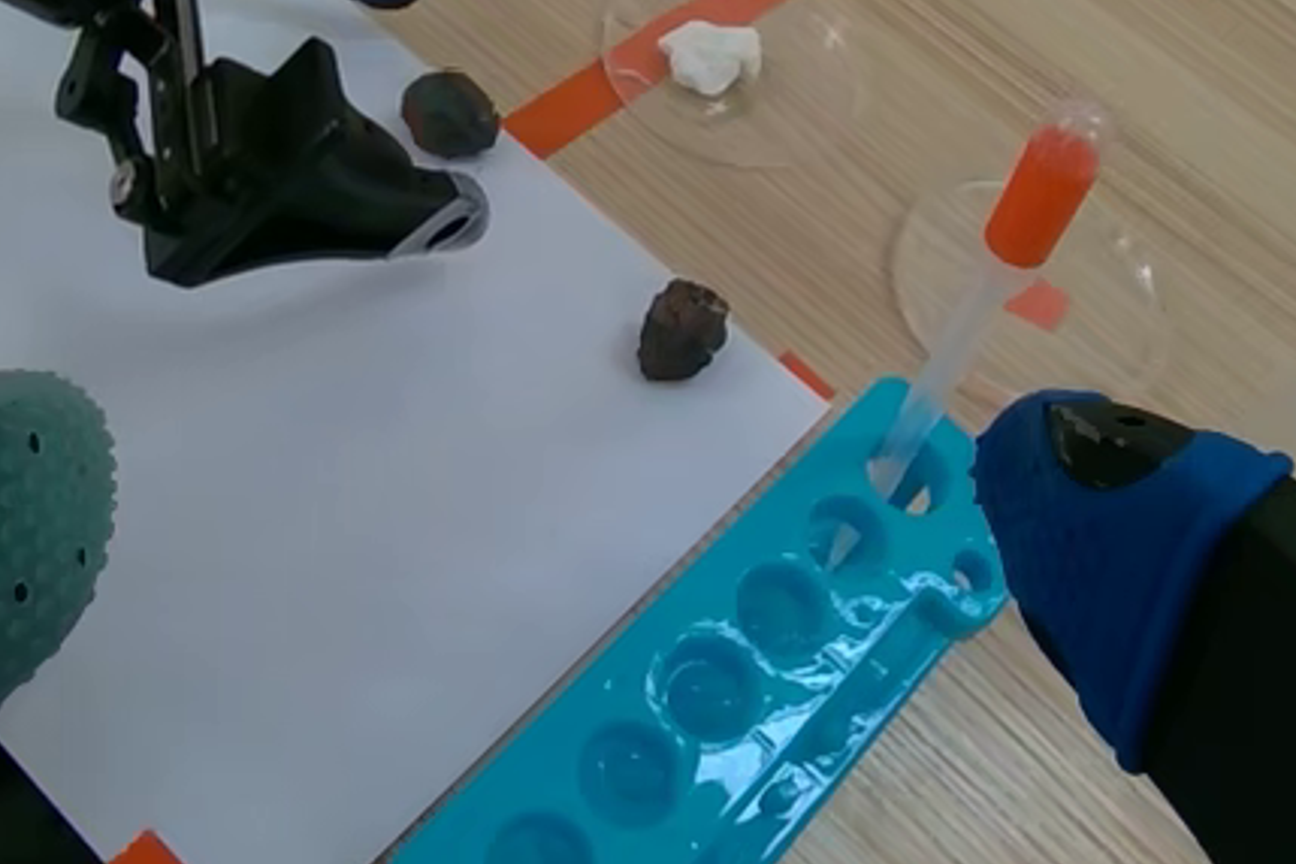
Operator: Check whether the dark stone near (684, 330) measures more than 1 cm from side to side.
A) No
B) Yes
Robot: B
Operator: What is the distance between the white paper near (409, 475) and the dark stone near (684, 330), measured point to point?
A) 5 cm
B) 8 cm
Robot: B
